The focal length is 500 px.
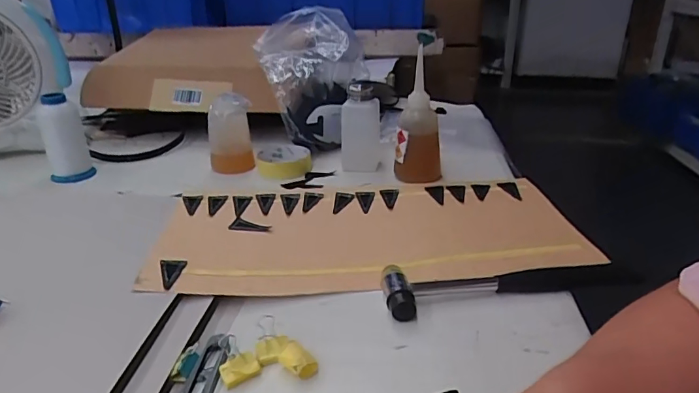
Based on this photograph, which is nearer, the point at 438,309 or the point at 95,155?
the point at 438,309

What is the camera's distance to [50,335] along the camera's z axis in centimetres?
41.3

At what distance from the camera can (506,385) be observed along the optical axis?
0.359m

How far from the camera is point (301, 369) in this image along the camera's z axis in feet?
1.187

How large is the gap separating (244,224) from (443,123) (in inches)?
20.44

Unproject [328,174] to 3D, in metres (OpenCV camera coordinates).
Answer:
(-0.031, -0.032, 0.738)

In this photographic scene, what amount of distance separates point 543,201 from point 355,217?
8.98 inches

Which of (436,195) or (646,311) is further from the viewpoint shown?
(436,195)

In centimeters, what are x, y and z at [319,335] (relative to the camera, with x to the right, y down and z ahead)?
(-2.5, 11.5, 41.1)

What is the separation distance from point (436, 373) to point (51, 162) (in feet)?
2.098

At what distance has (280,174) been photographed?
72.3 centimetres

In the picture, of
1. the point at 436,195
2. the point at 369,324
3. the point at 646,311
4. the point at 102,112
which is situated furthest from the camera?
the point at 102,112

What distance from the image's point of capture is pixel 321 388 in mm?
357

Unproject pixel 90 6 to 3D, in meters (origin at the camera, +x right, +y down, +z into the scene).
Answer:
(-0.583, -0.428, 1.119)

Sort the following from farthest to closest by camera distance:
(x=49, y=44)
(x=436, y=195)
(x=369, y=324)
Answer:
(x=49, y=44), (x=436, y=195), (x=369, y=324)

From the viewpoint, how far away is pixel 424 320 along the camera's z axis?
0.427 m

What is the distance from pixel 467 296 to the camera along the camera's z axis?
44.8cm

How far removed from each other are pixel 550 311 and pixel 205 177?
515mm

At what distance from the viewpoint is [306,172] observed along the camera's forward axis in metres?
0.736

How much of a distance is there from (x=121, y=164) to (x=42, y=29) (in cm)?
24.1

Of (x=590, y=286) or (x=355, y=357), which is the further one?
(x=590, y=286)

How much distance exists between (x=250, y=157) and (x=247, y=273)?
328 mm

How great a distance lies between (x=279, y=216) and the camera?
0.584m
